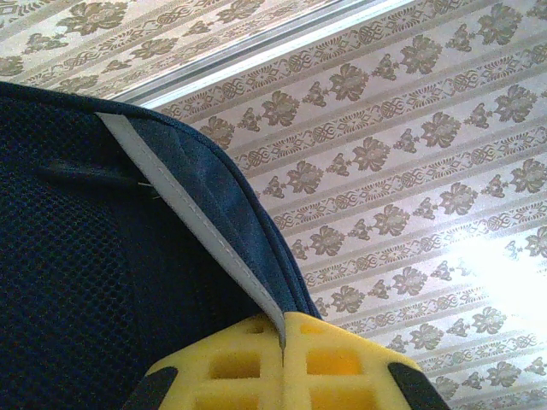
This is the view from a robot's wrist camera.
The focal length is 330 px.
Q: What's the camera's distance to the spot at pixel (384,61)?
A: 60.4cm
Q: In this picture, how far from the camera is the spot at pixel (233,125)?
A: 65.4cm
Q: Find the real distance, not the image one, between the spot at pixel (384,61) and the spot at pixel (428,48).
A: 8.0cm
